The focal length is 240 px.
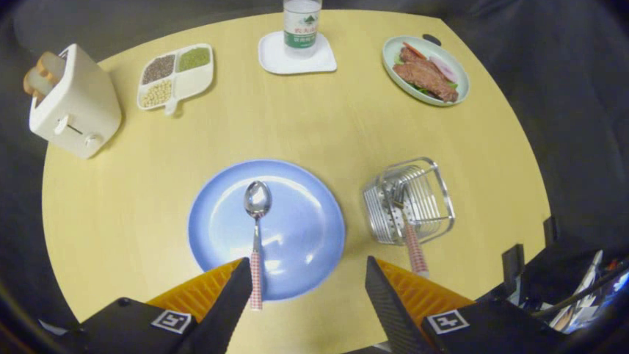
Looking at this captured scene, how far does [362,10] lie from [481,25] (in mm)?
536

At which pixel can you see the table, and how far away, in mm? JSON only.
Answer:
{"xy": [136, 218], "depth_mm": 303}

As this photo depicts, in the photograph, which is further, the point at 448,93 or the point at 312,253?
the point at 448,93

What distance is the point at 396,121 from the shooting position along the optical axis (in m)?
0.40

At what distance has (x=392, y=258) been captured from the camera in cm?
32.5

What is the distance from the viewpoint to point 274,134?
1.212 feet

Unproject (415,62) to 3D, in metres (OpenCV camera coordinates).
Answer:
(0.208, -0.267, 0.411)

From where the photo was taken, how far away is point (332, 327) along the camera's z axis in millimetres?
283

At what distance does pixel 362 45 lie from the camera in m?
0.45

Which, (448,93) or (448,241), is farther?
(448,93)

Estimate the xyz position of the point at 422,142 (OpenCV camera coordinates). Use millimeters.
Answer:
(191, -70, 392)

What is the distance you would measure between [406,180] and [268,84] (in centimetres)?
29.8

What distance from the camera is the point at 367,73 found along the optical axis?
429 mm

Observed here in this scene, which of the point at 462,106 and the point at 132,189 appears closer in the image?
the point at 132,189

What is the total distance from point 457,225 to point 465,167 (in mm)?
128

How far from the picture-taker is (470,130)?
0.41 m

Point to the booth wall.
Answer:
(547,79)

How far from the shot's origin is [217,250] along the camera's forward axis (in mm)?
298

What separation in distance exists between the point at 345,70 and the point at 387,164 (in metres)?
0.23
